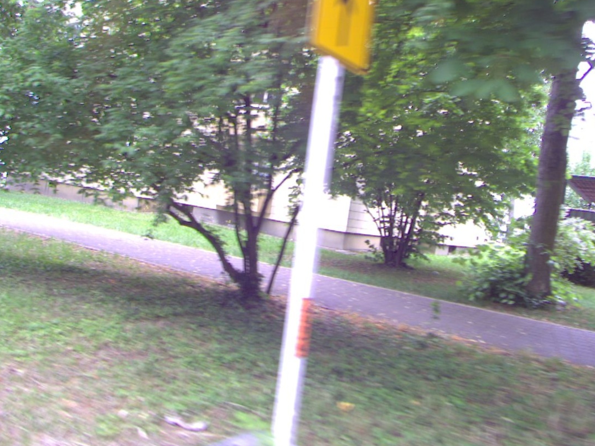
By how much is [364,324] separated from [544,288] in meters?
4.90

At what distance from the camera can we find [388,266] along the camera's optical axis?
14335mm

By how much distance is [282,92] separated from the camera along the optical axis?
3.40 metres

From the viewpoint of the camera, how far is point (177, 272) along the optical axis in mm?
8967

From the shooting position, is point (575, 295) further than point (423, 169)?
Yes

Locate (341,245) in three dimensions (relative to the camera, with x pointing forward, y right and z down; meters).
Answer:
(18.14, 1.46, 0.71)

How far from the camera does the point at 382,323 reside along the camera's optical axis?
6.80 metres

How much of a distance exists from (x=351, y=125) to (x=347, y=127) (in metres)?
0.18

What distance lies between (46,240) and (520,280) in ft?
30.2

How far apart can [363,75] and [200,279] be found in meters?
6.51

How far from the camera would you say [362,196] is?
17.9 ft

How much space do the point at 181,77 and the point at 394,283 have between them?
26.6ft

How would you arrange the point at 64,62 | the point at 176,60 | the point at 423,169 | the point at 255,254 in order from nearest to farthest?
the point at 176,60, the point at 423,169, the point at 64,62, the point at 255,254

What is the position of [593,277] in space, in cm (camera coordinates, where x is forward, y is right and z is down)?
(1459, 790, 140)

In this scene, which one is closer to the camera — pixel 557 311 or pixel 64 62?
pixel 64 62

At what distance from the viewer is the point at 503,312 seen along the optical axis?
9032mm

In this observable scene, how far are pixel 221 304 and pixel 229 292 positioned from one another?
392 mm

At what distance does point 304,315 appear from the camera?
6.96m

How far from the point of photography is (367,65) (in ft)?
8.19

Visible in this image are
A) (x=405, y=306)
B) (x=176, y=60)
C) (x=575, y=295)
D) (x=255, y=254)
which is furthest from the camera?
(x=575, y=295)

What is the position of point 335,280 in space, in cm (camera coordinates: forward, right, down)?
(1019, 70, 103)

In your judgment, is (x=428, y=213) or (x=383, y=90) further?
(x=428, y=213)

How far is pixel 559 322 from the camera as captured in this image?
28.5ft
